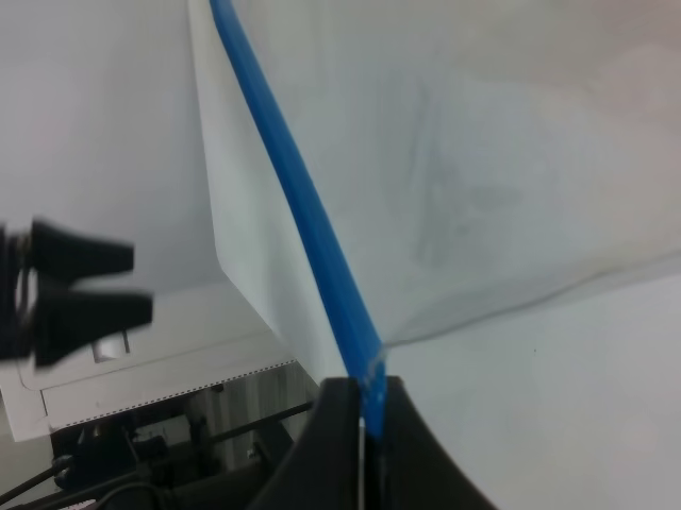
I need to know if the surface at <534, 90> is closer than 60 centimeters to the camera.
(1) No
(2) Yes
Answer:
2
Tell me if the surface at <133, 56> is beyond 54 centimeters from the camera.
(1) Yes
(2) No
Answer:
1
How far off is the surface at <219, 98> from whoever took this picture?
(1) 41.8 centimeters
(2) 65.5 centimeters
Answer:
2
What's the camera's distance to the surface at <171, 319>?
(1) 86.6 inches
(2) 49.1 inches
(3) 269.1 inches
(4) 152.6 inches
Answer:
2
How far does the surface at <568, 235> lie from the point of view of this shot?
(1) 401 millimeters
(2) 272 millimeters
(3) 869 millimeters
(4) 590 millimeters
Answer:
2
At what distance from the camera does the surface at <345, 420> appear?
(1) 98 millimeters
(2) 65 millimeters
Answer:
1
